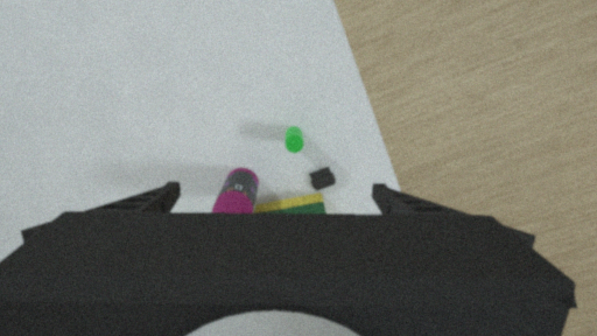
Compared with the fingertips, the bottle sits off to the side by forty-eight millimetres left.
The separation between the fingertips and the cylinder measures two hundred seventy-six millimetres.
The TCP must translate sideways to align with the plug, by sixty-eight millimetres right.
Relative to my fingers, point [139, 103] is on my left.
